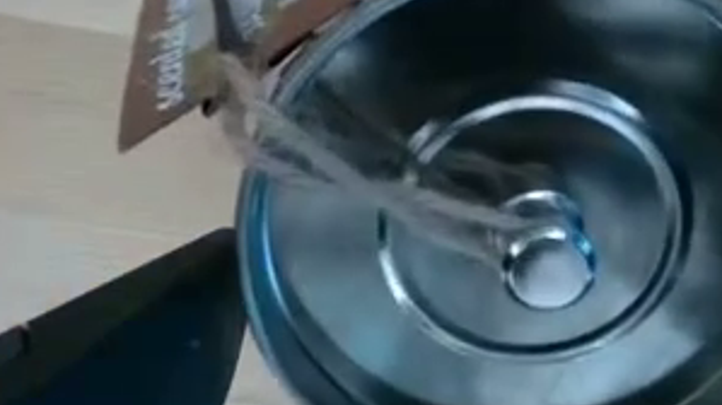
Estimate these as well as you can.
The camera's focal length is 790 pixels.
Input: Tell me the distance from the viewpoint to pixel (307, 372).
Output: ~0.11 m
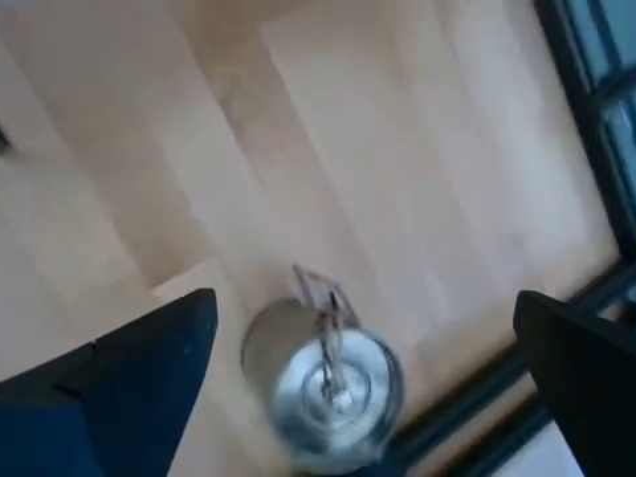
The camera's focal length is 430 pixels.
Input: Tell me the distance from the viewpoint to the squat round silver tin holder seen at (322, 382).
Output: ~0.22 m
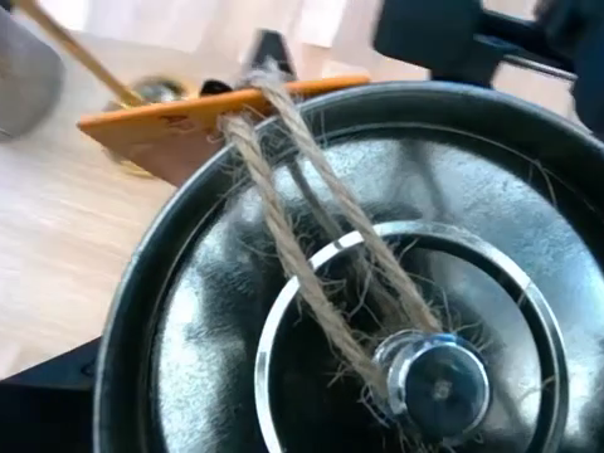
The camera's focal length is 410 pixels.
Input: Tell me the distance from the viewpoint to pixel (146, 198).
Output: ~0.25 m
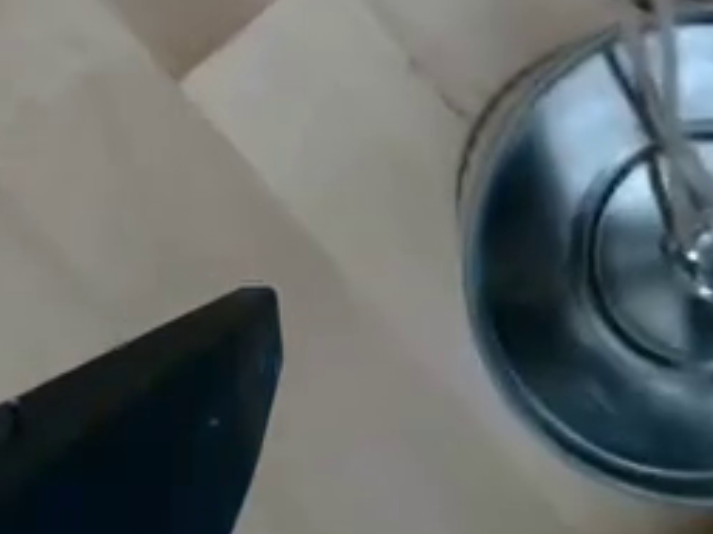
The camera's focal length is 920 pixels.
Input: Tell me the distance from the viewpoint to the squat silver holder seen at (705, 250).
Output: ~0.13 m
